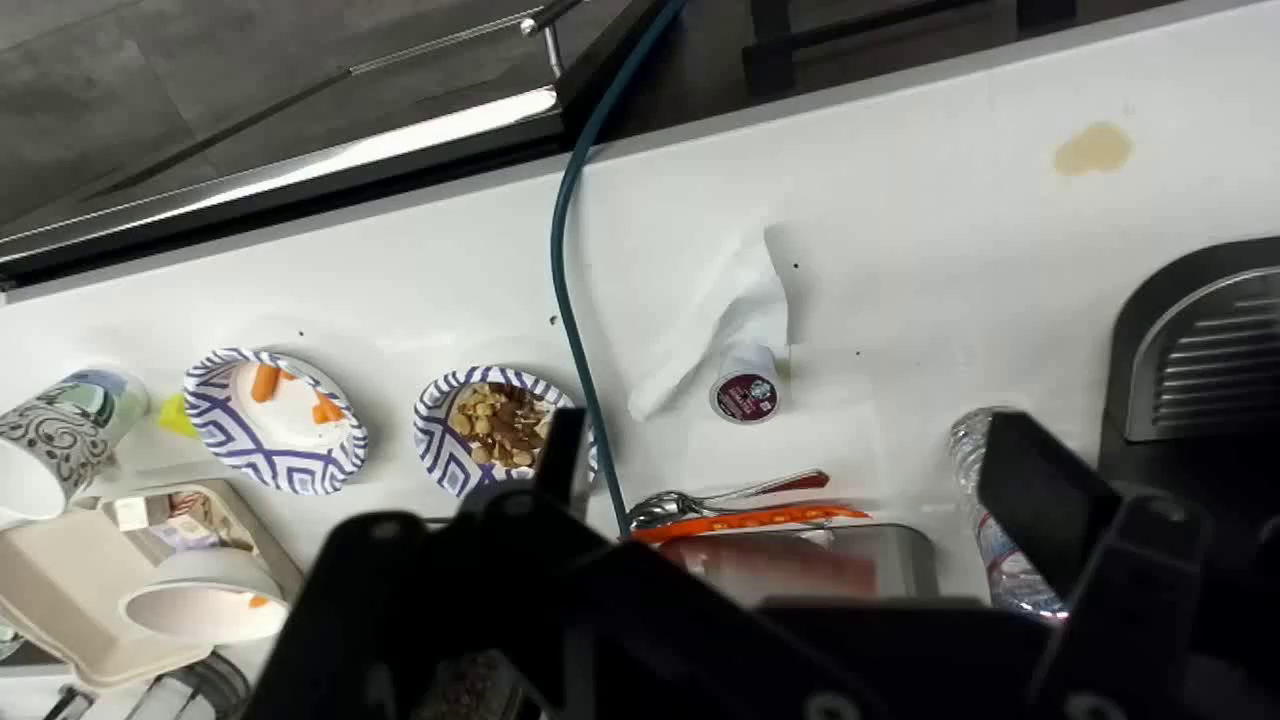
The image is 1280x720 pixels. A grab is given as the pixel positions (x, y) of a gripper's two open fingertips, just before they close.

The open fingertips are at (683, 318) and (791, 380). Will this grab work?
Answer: Yes

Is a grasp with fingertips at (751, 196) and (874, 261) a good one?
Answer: No

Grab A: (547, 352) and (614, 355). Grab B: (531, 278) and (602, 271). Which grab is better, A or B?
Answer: B

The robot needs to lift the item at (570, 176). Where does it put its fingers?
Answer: [[547, 276], [588, 277]]

